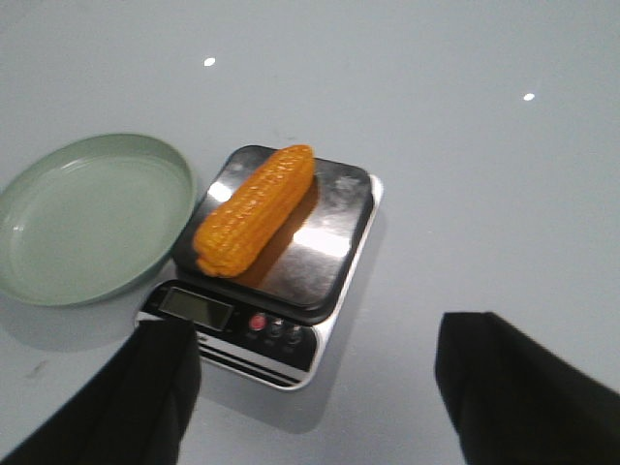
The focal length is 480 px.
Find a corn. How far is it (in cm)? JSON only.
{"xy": [233, 234], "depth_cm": 33.3}
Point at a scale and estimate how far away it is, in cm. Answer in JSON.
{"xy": [265, 320], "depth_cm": 34.8}
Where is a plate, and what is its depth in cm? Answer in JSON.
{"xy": [93, 217], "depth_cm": 44.8}
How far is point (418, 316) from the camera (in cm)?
36.1
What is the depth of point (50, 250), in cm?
43.0
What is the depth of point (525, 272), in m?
0.37
